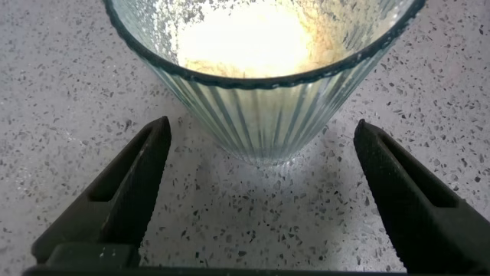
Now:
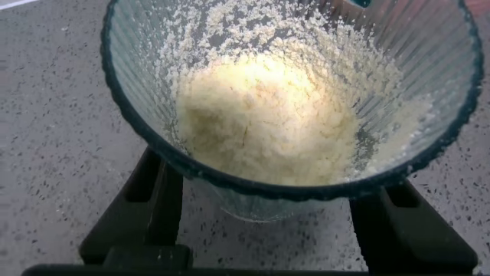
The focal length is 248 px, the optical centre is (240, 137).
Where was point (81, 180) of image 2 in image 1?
[41, 154]
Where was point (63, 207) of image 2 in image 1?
[24, 184]
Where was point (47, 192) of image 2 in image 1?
[5, 171]
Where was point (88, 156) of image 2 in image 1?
[46, 129]
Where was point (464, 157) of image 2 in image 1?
[437, 78]
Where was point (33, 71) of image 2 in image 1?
out of view
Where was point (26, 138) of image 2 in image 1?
out of view
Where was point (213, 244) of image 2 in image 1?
[187, 198]
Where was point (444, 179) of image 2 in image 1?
[418, 102]
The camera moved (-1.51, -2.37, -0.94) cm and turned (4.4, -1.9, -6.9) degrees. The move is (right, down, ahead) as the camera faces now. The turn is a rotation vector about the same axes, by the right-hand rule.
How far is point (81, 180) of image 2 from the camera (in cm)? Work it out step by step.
Match in image 1: (41, 154)
Lens distortion: small
With the camera's turn undone = (41, 154) rotated by (-4.4, 1.9, 6.9) degrees = (52, 149)
Disparity in y = 149 − 180 = -31 px
Pixels from centre = 149 − 137 = 12 px
Depth = (focal length × move down − pixels from centre × move ahead) / disparity = (248 × (-2.37) − 12 × (-0.94)) / (-31) = (-587.76 − (-11.28)) / (-31) = -576.48 / (-31) = 18.6 cm
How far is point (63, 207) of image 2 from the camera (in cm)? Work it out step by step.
Match in image 1: (24, 184)
Lens distortion: small
With the camera's turn undone = (24, 184) rotated by (-4.4, 1.9, 6.9) degrees = (30, 177)
Disparity in x = 30 − 63 = -33 px
Pixels from centre = 30 − 240 = -210 px
Depth = (focal length × move right − pixels from centre × move ahead) / disparity = (248 × (-1.51) − (-210) × (-0.94)) / (-33) = (-374.48 − 197.4) / (-33) = -571.88 / (-33) = 17.3 cm
